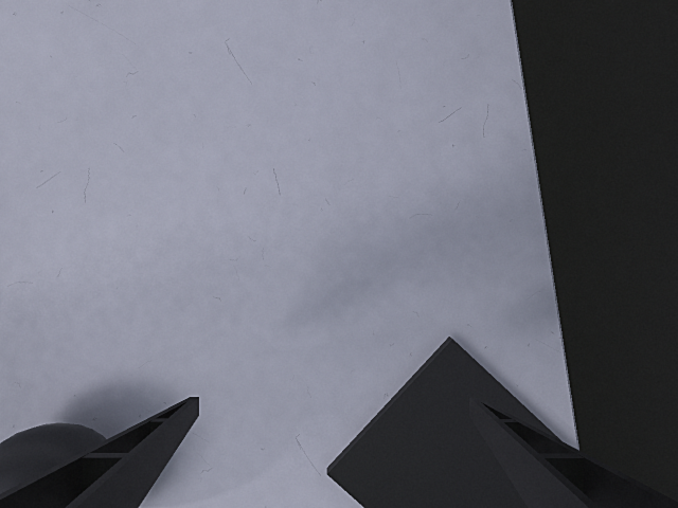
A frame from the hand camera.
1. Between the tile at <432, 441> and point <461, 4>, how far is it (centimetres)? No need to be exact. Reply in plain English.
22 cm
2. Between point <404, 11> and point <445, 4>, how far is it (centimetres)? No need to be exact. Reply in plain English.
2 cm
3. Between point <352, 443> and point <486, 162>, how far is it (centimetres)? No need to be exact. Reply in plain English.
16 cm
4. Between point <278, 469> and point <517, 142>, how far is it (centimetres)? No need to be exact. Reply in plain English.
21 cm
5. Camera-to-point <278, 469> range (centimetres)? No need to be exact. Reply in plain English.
I'd estimate 20 cm.
